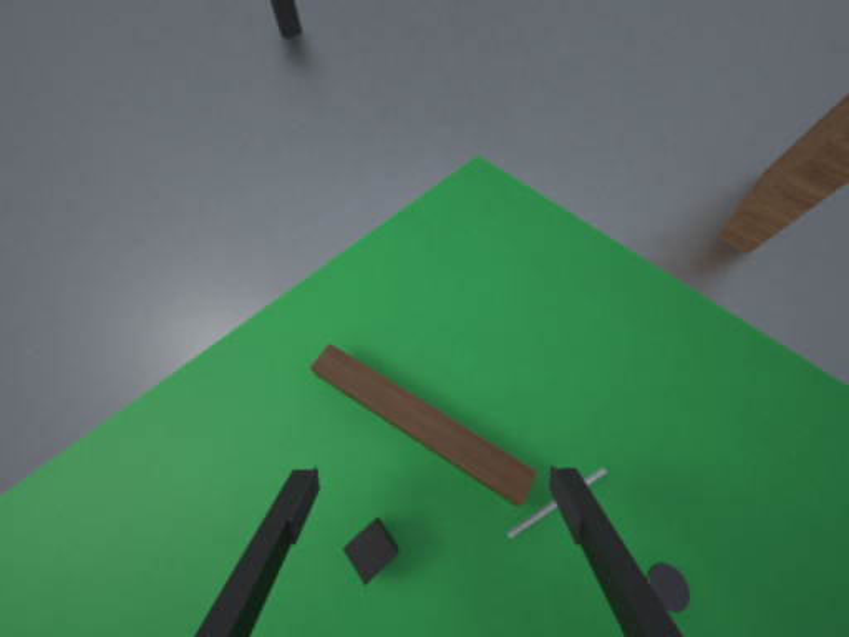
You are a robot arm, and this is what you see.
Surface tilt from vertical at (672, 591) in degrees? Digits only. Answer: 90
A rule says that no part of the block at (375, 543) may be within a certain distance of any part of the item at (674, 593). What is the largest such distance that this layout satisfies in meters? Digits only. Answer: 0.124
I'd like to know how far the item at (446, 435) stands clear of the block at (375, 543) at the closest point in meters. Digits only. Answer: 0.042
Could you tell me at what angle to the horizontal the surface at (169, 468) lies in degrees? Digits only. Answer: 0
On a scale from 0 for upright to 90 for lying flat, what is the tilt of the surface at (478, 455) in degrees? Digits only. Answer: 90
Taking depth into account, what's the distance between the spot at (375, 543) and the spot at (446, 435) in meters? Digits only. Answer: 0.060
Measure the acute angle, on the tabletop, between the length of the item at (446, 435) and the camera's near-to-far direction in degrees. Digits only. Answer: 61
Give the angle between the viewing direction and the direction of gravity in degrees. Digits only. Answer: 28
